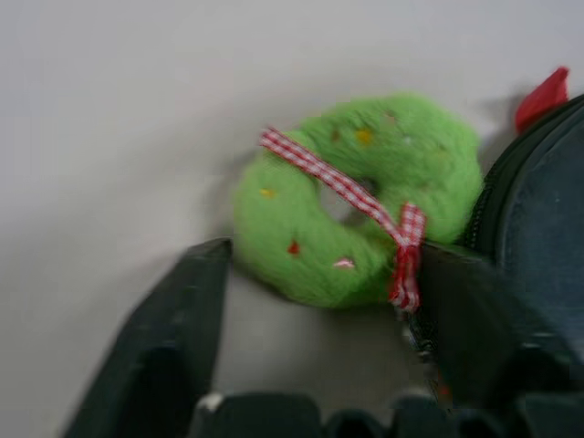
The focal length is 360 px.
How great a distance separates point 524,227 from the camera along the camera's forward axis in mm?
96

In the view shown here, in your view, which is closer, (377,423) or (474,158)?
(377,423)

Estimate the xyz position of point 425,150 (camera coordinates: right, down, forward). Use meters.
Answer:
(0.036, -0.020, 0.095)

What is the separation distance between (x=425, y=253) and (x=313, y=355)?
0.040 m

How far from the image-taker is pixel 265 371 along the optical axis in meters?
0.095

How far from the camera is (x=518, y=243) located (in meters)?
0.095

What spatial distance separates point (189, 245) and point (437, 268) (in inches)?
2.64

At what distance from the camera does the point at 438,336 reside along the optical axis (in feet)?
0.279

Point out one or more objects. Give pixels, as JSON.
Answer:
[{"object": "green charm", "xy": [356, 210]}]

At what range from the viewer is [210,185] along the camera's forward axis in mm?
109

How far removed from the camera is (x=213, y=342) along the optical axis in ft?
0.277

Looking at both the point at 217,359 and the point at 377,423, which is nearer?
the point at 377,423

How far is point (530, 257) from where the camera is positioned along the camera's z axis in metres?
0.095

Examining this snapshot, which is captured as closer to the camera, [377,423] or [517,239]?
[377,423]

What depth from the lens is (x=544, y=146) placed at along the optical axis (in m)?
0.101

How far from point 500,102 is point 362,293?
0.272 feet

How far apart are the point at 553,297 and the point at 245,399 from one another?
0.085 metres

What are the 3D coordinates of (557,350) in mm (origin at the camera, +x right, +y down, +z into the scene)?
(46, 22, 61)
